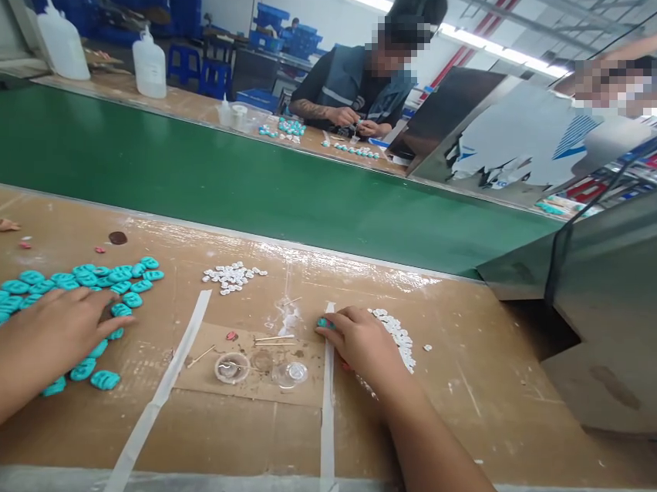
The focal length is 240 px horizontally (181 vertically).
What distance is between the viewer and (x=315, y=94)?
1067 mm

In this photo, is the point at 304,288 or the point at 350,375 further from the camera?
the point at 304,288

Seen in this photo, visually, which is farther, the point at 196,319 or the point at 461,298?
the point at 461,298

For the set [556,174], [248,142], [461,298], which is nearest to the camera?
[461,298]

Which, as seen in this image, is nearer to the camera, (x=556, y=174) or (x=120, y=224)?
(x=120, y=224)

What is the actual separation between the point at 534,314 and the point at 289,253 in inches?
22.24

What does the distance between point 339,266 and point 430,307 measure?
19.5cm

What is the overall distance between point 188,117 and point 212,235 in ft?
2.11

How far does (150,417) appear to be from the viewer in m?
0.19

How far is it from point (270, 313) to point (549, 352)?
1.782ft

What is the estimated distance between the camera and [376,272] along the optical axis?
1.673 ft

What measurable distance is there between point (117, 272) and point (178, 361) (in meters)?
0.17

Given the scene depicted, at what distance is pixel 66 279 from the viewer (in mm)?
226

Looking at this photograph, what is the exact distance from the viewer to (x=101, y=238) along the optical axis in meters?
0.30

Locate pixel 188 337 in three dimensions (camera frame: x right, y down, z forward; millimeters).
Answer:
(-170, 151, 262)

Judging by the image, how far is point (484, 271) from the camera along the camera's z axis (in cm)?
67.2

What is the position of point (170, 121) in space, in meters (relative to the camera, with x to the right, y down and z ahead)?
(-0.538, -0.572, 0.770)

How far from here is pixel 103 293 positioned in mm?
216

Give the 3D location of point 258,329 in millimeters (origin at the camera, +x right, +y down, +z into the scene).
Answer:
(-94, 153, 312)

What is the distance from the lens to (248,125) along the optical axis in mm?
790

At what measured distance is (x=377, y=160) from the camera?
3.582 feet

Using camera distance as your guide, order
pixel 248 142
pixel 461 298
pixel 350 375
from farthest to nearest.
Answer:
pixel 248 142
pixel 461 298
pixel 350 375

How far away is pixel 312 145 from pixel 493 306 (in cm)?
84.2
